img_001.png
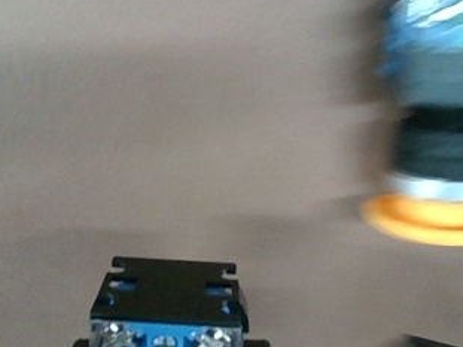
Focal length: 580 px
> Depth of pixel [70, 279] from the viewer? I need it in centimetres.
19.7
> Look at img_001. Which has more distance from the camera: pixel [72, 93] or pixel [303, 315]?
pixel [303, 315]
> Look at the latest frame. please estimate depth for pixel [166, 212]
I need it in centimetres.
18.9
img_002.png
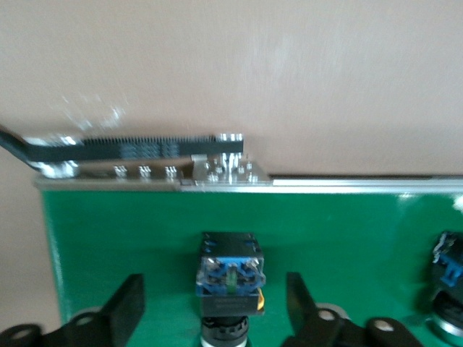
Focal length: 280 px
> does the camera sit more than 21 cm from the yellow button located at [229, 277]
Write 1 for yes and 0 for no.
0
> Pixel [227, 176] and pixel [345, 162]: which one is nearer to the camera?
pixel [227, 176]
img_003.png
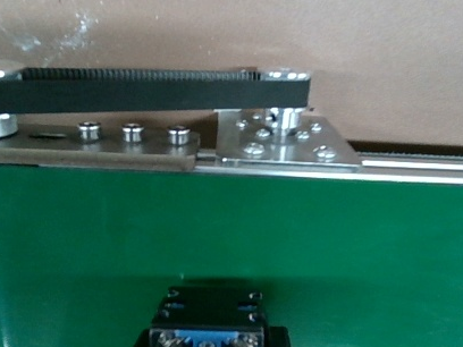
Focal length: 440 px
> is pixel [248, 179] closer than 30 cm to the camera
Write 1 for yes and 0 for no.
1
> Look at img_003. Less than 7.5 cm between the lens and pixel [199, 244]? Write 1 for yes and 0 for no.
0
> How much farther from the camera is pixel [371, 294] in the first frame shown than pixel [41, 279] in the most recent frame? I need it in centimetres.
4.5
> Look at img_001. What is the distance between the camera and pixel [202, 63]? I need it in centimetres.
17.4
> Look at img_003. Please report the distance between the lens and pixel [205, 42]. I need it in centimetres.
19.3
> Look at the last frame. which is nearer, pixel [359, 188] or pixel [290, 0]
pixel [359, 188]
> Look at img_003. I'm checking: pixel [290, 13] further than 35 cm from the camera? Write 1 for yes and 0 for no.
0
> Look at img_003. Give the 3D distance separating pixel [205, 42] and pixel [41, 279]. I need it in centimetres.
11.6
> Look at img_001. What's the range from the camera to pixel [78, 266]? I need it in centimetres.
19.6
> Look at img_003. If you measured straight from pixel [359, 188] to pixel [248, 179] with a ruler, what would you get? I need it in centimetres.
3.7
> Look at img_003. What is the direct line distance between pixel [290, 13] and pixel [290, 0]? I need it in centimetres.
0.5
